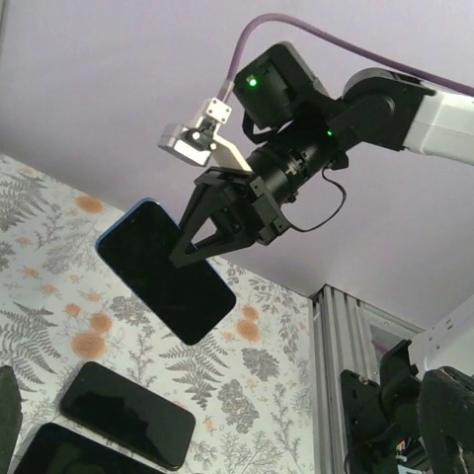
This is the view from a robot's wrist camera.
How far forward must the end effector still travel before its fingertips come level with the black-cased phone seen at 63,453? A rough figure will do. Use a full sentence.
The forward offset of the black-cased phone seen at 63,453 from the gripper's fingertips along the tool axis is 21 cm.
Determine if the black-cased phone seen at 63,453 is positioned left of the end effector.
Yep
